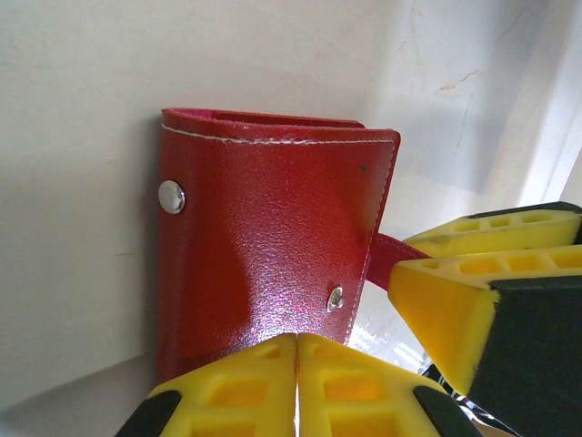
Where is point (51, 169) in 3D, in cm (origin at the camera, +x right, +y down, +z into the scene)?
(-4.2, -0.9, 6.3)

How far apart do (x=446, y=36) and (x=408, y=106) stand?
0.033 m

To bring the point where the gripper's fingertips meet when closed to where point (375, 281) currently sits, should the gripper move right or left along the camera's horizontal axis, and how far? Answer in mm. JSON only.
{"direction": "right", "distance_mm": 29}

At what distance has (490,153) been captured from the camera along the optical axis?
0.228 meters

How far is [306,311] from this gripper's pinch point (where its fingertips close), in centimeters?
1.5

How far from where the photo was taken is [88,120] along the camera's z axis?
0.210 feet

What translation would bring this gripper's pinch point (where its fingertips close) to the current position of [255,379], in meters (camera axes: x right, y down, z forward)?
(-0.009, -0.003, -0.023)

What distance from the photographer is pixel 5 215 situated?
0.197ft

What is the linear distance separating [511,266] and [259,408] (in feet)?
0.278

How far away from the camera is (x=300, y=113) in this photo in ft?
0.328

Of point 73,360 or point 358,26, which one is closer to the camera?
point 73,360

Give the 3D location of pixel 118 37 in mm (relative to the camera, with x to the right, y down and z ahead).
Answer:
(-31, -32, 63)

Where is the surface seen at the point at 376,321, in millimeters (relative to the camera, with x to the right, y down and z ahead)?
(46, 56, 193)

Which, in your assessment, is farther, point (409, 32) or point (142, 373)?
point (409, 32)

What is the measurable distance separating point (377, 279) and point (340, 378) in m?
0.064

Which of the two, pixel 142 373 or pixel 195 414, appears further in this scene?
pixel 142 373

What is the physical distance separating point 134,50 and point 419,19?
10.2 cm

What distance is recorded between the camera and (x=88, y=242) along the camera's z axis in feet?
0.235

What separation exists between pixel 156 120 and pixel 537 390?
0.373 feet

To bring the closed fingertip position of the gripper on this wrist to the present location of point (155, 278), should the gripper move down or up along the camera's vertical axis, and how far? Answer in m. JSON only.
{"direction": "up", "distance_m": 0.020}

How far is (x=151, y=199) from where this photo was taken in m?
0.078

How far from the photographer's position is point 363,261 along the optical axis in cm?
12.4

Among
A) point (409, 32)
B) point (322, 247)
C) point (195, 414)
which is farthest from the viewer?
point (409, 32)

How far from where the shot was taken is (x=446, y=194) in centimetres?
20.0

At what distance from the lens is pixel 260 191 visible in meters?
0.075

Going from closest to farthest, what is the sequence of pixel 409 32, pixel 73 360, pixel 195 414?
pixel 195 414 < pixel 73 360 < pixel 409 32
